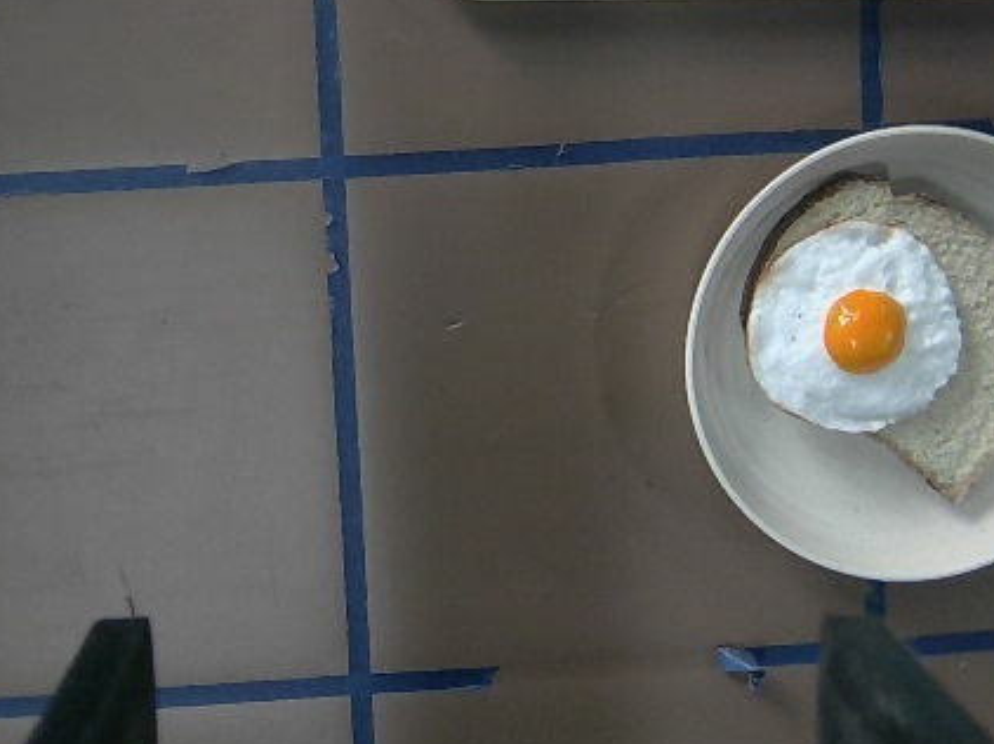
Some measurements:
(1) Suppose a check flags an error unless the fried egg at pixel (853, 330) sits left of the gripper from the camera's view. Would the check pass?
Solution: no
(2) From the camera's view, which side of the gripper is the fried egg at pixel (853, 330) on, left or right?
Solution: right
